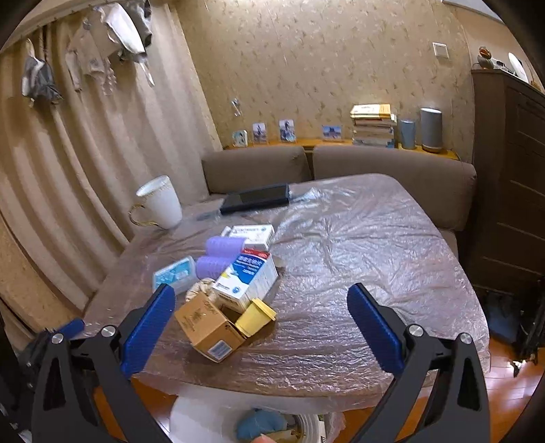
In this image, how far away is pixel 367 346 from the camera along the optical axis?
17.5 cm

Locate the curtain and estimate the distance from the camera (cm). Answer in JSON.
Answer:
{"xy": [135, 140], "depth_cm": 114.7}

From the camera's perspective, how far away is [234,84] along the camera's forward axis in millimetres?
1385

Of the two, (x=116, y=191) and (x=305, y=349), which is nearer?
(x=305, y=349)

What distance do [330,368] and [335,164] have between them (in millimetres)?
1051

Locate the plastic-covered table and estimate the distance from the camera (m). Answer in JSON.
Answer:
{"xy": [359, 259], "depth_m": 0.272}

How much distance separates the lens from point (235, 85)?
138.6cm

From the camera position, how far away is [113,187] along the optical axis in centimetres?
105.8

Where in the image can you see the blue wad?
[259,425]

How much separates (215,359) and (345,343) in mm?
141

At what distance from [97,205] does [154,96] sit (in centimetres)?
83.4

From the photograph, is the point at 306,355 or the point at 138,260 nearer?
the point at 306,355

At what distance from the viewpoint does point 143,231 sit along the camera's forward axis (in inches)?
20.01

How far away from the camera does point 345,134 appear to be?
1210 mm

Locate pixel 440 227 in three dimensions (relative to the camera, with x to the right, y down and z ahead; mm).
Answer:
(902, 24, 868)

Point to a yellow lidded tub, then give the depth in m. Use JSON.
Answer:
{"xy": [256, 317], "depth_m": 0.219}

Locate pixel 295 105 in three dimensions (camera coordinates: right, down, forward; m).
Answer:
(0.163, -0.793, 1.287)

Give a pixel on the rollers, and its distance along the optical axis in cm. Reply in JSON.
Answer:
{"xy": [225, 246], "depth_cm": 31.2}

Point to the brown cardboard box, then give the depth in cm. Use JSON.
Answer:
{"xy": [208, 329], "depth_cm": 18.3}

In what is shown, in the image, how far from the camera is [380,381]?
14.0 centimetres

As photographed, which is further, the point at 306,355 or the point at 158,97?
the point at 158,97

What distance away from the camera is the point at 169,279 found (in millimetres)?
296

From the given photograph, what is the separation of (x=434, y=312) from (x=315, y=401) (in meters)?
0.16
